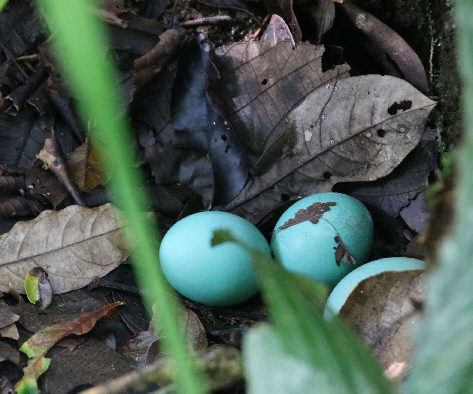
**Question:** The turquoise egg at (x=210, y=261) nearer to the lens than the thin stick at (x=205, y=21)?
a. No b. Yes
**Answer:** b.

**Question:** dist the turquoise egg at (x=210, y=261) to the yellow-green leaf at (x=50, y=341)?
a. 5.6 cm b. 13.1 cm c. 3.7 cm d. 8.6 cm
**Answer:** d.

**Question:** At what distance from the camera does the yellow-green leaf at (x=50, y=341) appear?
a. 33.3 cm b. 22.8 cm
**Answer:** a.

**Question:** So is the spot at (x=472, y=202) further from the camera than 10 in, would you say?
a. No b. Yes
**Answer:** a.

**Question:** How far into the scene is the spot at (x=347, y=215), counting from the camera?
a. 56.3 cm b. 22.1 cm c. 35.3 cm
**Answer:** c.

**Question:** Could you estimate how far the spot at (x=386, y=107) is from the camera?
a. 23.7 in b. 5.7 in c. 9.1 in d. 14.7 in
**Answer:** d.

